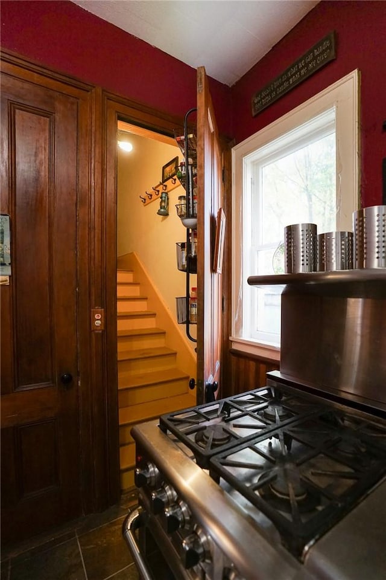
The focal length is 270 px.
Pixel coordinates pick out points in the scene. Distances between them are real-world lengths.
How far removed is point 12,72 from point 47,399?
1638 mm

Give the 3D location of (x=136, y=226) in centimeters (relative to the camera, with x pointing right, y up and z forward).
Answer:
(-81, 89, 378)

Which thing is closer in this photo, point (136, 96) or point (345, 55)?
point (345, 55)

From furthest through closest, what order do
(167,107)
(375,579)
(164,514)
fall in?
(167,107)
(164,514)
(375,579)

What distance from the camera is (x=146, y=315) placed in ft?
10.2

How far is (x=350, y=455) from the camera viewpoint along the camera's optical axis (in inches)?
28.0

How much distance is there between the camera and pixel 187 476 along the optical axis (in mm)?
625

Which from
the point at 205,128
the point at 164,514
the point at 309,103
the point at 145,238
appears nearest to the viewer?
the point at 164,514

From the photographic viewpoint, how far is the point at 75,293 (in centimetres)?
148

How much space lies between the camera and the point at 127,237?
13.6 ft

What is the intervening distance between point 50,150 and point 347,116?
4.81ft

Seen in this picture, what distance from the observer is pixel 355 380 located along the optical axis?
3.24 feet

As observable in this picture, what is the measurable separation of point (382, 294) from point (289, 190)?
100 cm

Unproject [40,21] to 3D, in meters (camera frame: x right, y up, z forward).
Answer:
(-0.77, 1.35, 1.34)

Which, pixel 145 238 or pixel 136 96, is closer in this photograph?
pixel 136 96

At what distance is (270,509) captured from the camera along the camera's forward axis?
1.64 feet

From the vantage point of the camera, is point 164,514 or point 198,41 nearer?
point 164,514

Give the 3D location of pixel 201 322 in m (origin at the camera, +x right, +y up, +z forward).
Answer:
(0.04, -0.14, 1.15)

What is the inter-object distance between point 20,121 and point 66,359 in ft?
4.04

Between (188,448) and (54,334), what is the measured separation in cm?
103

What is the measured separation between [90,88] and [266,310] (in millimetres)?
1674

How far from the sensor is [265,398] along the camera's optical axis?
108 centimetres

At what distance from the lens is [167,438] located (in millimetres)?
792
